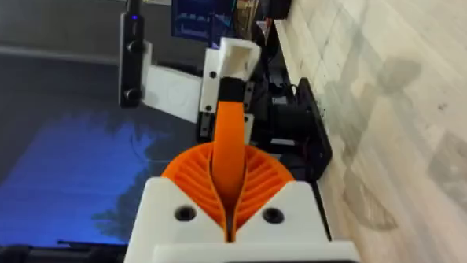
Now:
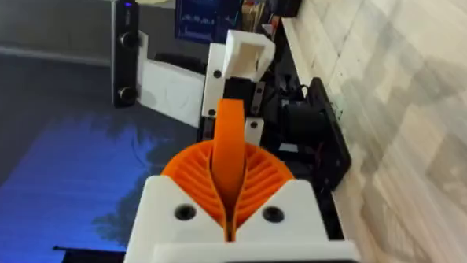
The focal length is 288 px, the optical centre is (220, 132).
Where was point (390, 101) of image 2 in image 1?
[362, 100]
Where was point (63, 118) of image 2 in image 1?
[61, 116]
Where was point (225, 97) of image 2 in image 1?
[222, 98]
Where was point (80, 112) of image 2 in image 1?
[78, 110]
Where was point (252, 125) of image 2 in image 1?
[244, 122]
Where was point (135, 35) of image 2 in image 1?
[140, 43]
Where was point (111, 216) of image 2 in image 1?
[110, 211]
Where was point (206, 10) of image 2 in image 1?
[201, 8]
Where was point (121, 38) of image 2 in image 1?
[128, 46]
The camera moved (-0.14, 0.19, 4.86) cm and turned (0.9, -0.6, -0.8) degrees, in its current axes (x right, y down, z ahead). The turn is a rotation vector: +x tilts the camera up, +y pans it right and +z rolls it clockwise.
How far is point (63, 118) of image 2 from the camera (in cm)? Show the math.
Match in image 1: (61, 116)
Lens distortion: small
Corrected for the turn = (61, 116) rotated by (-0.9, 0.6, 0.8) degrees = (65, 118)
Parallax in x = 65 - 63 = 2 px, too small to triangulate
Depth by eye ≈ 280.7 cm
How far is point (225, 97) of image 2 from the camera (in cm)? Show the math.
Match in image 1: (222, 98)
Lens distortion: small
Corrected for the turn = (222, 98) rotated by (-0.9, 0.6, 0.8) degrees = (225, 103)
Parallax in y = 103 - 97 = 6 px, too small to triangulate
Depth by eye ≈ 28.6 cm
